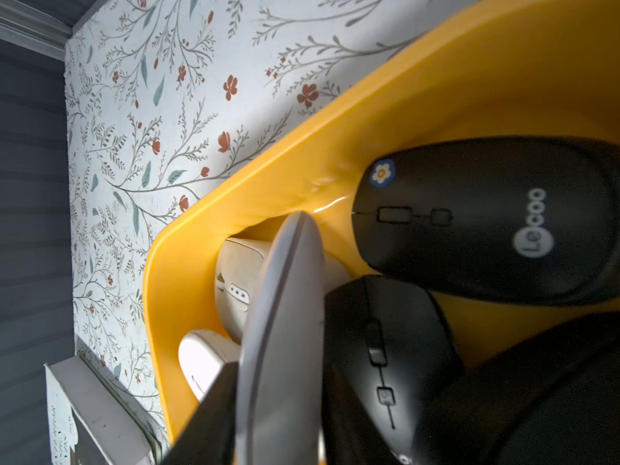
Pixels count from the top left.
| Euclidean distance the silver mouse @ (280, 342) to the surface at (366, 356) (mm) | 55 |
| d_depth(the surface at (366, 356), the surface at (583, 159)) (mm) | 26 |
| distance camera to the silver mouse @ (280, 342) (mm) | 72 |
